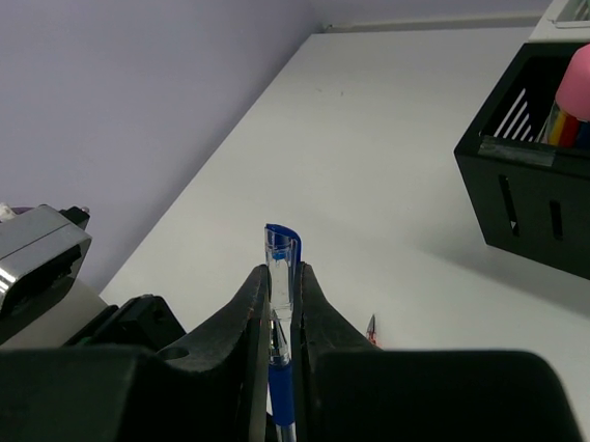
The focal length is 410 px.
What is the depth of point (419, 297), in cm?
36.8
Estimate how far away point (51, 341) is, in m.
0.169
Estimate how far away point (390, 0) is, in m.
0.644
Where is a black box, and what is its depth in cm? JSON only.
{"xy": [551, 204], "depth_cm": 25.8}
